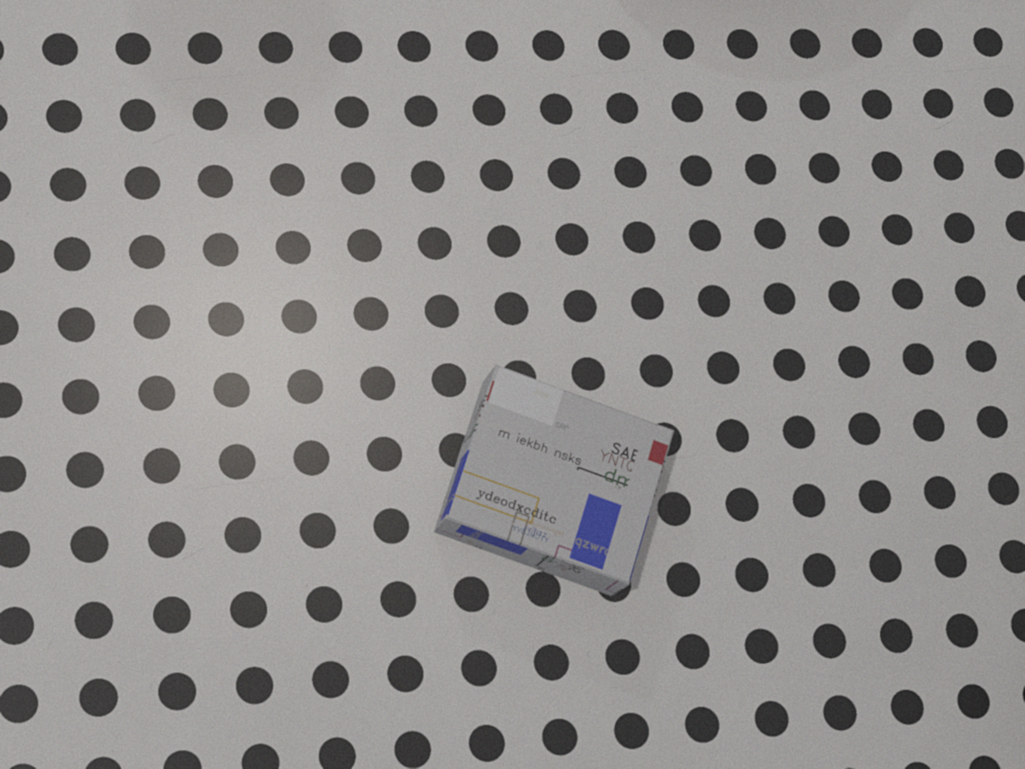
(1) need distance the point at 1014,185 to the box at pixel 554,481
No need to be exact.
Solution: Approximately 29 cm.
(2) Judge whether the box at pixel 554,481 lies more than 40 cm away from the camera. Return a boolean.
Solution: True
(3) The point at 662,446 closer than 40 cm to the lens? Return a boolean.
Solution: False
